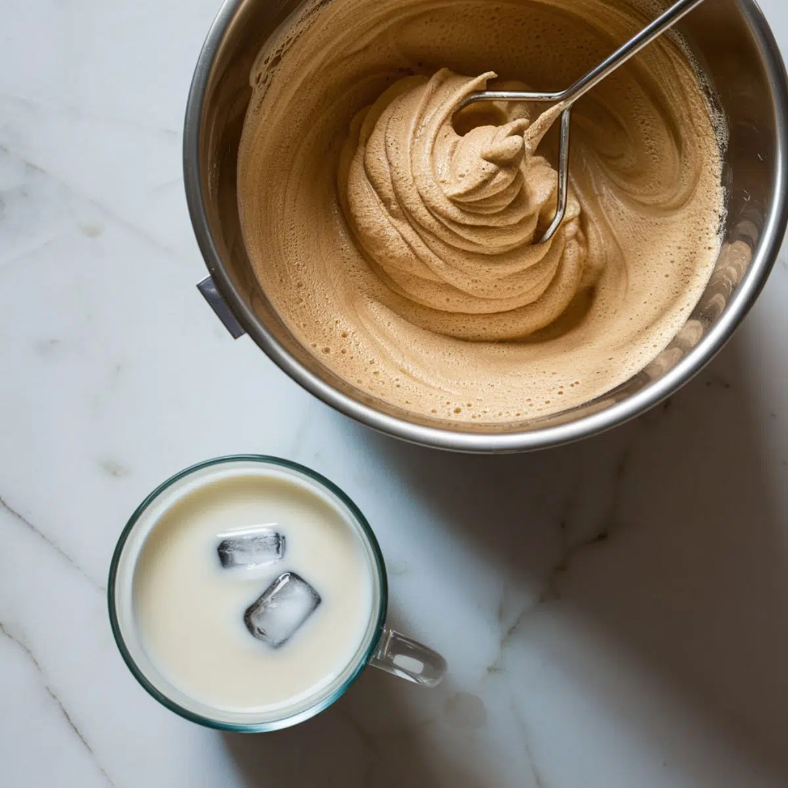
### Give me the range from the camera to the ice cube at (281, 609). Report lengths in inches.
15.9 inches

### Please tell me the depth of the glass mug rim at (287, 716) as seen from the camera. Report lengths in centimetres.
40.3 centimetres

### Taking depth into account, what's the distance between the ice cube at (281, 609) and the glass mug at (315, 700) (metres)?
0.032 metres

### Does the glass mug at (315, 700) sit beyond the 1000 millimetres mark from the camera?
no

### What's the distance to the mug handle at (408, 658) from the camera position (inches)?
16.2 inches

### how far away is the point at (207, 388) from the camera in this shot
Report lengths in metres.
0.438 metres

